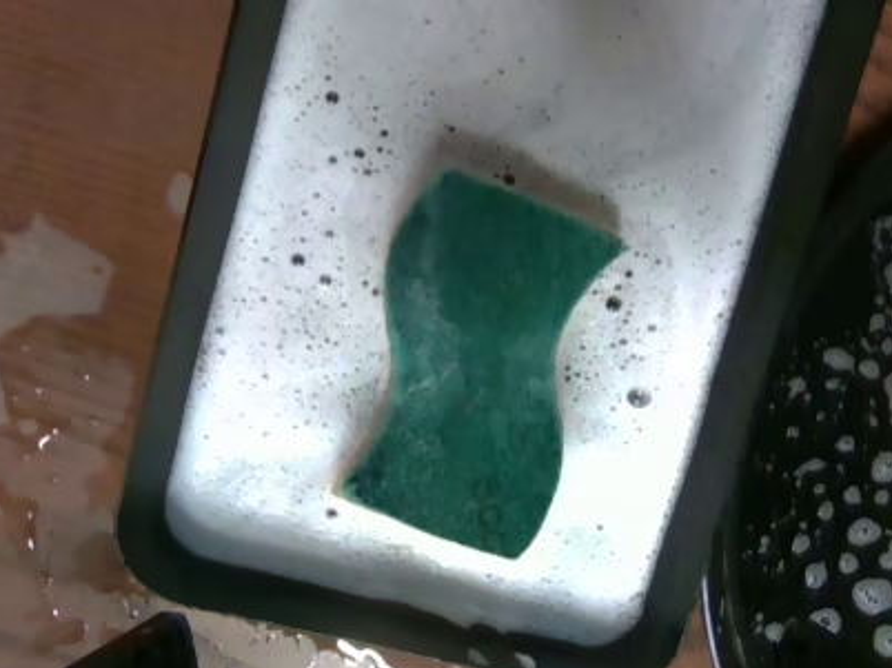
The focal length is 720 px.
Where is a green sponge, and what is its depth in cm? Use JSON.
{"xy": [495, 262], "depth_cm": 23.7}
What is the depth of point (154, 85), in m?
0.243
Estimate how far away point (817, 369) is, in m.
0.270
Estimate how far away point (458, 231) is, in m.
0.235
